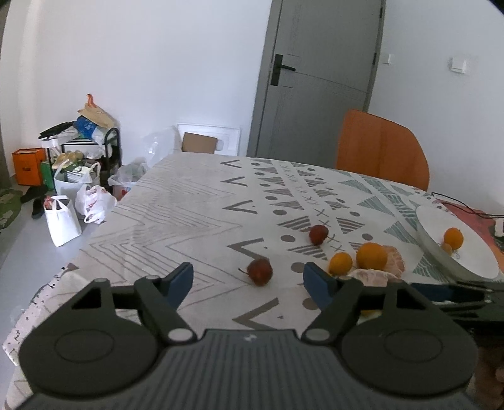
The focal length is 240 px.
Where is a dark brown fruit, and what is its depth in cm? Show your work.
Position in the image: (260, 271)
Endpoints: (254, 260), (268, 282)
Size in the image = sqrt((268 - 254)^2 + (282 - 260)^2) = 26 px
Physical size: about 2.4 cm
Distance = focal length * physical size / size in the image = 240 * 2.4 / 26 = 22.2 cm
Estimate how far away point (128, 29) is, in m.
1.132
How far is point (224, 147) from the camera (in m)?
1.658
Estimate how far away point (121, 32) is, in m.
1.132
